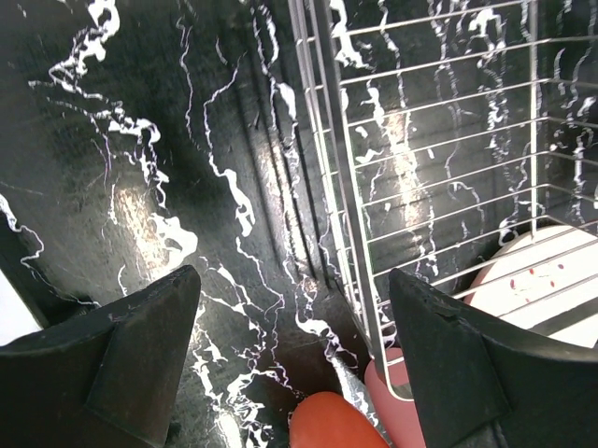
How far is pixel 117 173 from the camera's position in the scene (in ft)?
0.80

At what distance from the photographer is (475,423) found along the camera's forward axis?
0.08 metres

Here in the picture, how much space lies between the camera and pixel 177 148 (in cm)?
25.0

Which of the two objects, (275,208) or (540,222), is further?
(540,222)

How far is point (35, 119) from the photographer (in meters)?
0.22

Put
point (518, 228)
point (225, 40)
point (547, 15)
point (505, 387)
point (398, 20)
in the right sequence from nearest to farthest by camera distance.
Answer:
1. point (505, 387)
2. point (225, 40)
3. point (398, 20)
4. point (547, 15)
5. point (518, 228)

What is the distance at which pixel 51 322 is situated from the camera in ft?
0.78

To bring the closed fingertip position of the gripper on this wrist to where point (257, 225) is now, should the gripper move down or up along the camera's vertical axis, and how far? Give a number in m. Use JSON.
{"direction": "up", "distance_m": 0.021}

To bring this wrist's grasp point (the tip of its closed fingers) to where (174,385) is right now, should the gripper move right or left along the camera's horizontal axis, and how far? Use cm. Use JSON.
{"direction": "left", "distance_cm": 4.0}

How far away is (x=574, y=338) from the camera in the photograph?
41.6cm

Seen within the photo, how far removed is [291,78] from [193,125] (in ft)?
0.26

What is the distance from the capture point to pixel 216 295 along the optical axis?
285 millimetres

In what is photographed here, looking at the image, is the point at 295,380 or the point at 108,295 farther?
the point at 295,380

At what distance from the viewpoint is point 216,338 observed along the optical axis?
0.29m

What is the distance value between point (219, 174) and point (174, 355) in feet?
0.55

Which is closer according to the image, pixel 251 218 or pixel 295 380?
pixel 251 218

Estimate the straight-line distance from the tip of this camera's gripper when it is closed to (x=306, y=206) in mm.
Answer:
146

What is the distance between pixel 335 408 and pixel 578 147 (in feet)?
1.15

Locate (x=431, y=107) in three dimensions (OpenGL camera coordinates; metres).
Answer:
(0.109, 0.100, -0.303)

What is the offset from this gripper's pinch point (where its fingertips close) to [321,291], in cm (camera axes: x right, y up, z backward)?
(2.0, -3.6, -16.4)

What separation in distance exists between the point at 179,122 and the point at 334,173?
0.394 feet

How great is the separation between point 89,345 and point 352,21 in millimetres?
274

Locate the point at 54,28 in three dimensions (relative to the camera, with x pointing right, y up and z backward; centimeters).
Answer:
(-14.5, 11.8, -21.3)

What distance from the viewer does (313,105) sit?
27.0cm

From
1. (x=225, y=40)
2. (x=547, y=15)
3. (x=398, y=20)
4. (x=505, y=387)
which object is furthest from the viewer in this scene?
(x=547, y=15)

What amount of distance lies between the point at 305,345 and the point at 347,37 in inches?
9.96

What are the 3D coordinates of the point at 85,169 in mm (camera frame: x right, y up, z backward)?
(-140, 38, -236)
